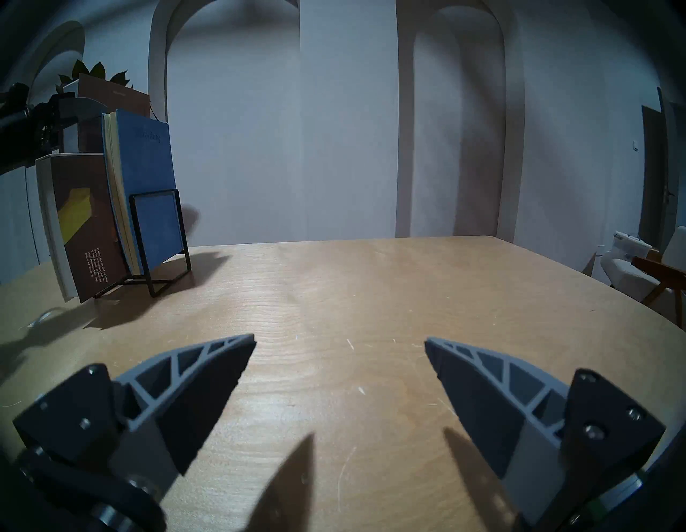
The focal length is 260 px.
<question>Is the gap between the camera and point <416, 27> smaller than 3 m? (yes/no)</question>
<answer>yes</answer>
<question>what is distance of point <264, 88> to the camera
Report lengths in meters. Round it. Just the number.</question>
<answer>1.3</answer>
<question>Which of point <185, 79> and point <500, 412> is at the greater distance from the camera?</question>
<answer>point <185, 79></answer>
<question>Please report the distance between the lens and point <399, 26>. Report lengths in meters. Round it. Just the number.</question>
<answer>1.3</answer>
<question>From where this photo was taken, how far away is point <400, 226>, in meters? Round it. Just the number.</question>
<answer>1.7</answer>
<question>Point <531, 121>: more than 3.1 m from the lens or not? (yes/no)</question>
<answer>no</answer>
